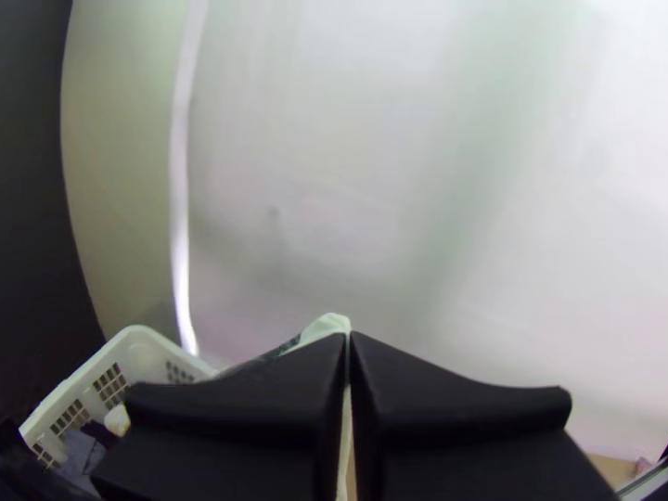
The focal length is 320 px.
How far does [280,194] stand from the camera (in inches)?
21.54

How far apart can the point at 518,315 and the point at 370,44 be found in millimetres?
518

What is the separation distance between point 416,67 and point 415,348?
50.9cm

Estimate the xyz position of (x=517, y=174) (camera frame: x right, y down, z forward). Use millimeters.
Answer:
(270, -114, 409)

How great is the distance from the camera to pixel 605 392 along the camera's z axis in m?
0.504

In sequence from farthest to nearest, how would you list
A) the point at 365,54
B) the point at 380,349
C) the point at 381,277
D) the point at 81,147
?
the point at 81,147 > the point at 381,277 > the point at 365,54 > the point at 380,349

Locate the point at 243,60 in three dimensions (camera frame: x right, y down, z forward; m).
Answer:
(-0.154, -0.317, 0.453)

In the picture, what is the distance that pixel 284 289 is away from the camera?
64.0cm

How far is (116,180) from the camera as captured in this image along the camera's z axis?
664 mm

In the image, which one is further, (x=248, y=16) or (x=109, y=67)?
(x=109, y=67)

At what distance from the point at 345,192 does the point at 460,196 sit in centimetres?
18.2

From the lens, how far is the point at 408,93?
409mm

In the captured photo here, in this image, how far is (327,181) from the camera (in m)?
0.510

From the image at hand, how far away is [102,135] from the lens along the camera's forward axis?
61.9 cm

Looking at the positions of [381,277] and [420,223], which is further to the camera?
[381,277]

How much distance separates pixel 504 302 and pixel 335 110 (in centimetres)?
43.1

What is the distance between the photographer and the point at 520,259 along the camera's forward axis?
46.4 cm

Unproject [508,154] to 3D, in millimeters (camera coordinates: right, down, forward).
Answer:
(253, -141, 401)

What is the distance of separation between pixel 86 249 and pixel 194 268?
0.543m

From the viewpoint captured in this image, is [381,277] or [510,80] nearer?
[510,80]

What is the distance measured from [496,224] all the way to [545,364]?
1.120ft

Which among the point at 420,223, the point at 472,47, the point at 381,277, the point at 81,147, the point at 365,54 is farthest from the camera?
the point at 81,147

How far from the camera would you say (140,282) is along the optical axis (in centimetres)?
80.5
